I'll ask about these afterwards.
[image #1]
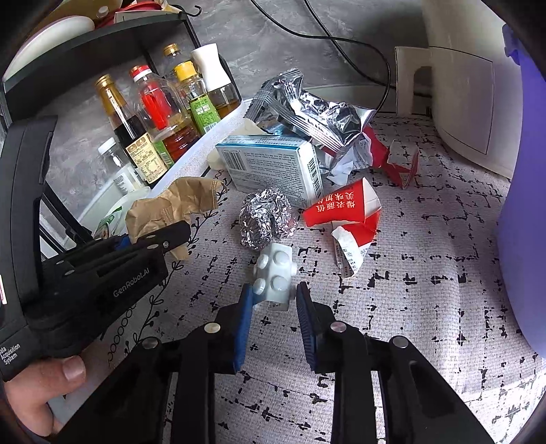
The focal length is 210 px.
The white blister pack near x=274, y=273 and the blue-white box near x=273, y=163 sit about 0.090 m from each other.
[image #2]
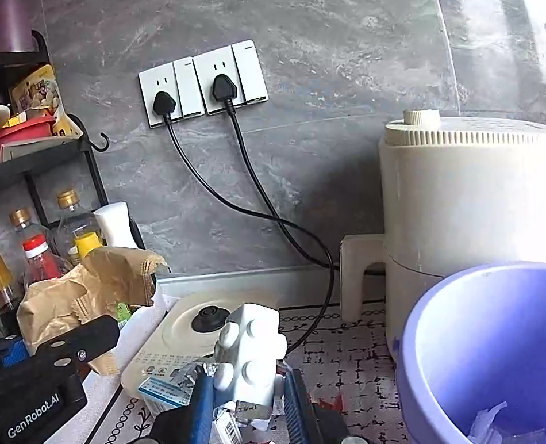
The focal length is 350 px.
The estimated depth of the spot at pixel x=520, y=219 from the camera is 0.230 m.
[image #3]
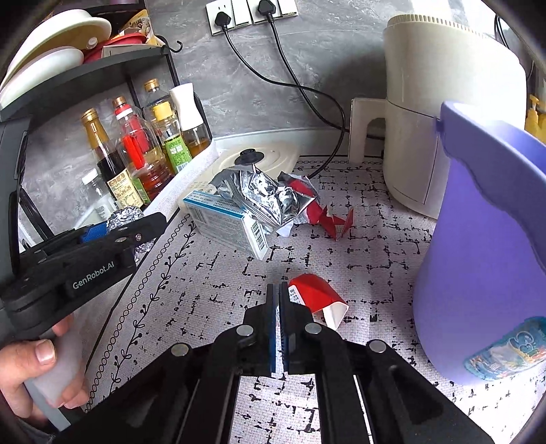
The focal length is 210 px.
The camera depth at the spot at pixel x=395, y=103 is 0.180 m.
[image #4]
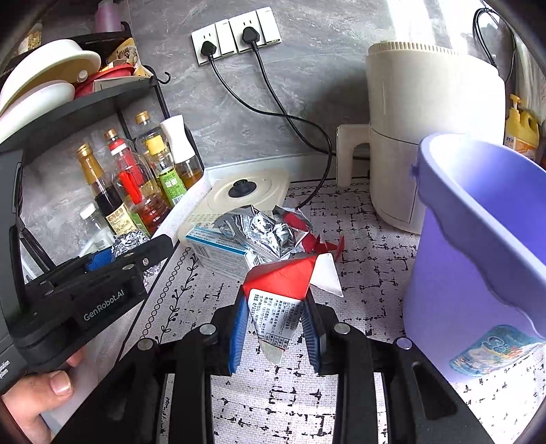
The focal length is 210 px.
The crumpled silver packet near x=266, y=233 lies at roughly 0.217 m from the camera.
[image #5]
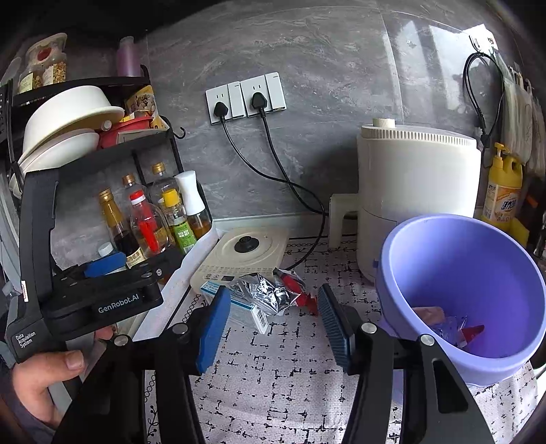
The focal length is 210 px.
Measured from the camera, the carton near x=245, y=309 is 0.268 m away.
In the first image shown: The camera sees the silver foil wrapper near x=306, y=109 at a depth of 0.129 m.
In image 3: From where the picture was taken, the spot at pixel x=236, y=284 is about 0.217 m away.
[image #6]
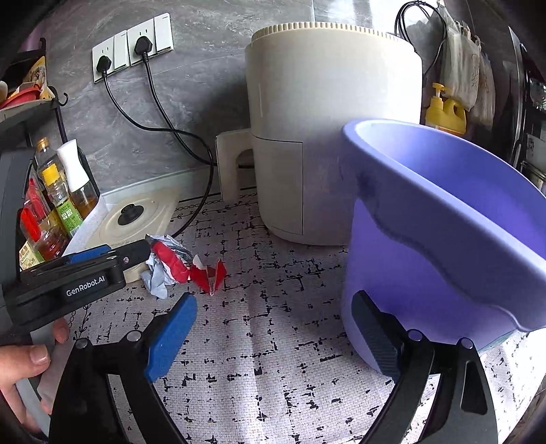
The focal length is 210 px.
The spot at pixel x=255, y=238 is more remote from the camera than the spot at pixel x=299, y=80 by 0.144 m.
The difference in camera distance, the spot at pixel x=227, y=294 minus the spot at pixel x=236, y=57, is -0.045 m.
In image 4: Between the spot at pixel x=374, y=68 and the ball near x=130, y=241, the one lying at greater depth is the spot at pixel x=374, y=68.
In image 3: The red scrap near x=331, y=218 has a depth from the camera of 0.247 m.
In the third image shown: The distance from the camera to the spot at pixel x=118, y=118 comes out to 0.254 m.
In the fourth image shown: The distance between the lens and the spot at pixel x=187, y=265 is 0.312 m.
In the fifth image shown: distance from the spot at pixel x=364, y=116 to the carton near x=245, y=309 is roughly 0.432 m
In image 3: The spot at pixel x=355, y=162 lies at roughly 0.312 m from the camera.
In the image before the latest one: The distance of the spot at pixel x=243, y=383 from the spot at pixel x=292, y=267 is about 0.232 m.
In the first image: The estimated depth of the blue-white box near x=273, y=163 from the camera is 0.164 m.
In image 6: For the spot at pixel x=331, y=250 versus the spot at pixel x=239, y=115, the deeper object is the spot at pixel x=239, y=115.
